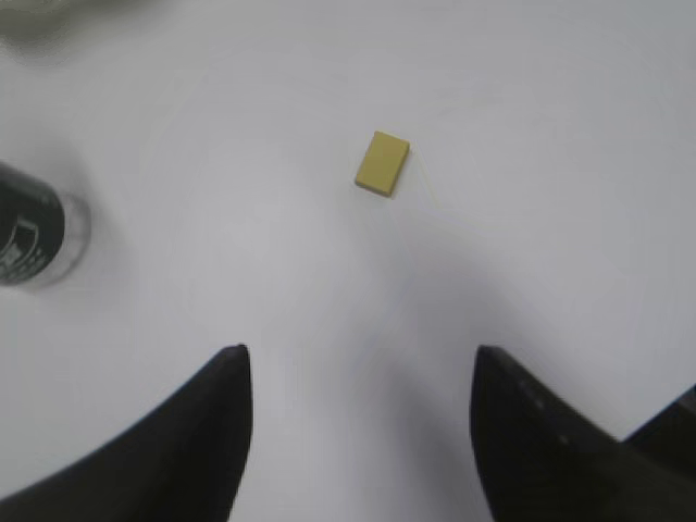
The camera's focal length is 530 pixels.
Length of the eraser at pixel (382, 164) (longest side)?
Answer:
33 mm
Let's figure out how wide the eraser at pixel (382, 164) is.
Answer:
22 mm
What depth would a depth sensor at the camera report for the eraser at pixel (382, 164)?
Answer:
292 mm
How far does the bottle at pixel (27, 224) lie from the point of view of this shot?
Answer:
249 mm
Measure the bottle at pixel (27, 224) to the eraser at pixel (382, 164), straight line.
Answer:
175 mm
